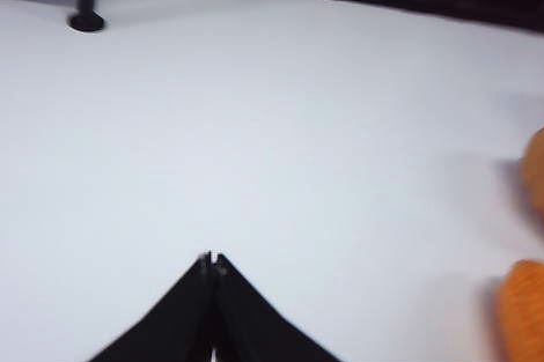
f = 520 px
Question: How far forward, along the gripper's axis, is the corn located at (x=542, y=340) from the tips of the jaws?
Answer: Approx. 5.8 cm.

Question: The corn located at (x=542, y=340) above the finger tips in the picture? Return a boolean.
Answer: False.

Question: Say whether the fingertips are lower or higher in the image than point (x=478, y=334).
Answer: Higher.

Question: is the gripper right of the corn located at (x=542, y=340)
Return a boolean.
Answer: False

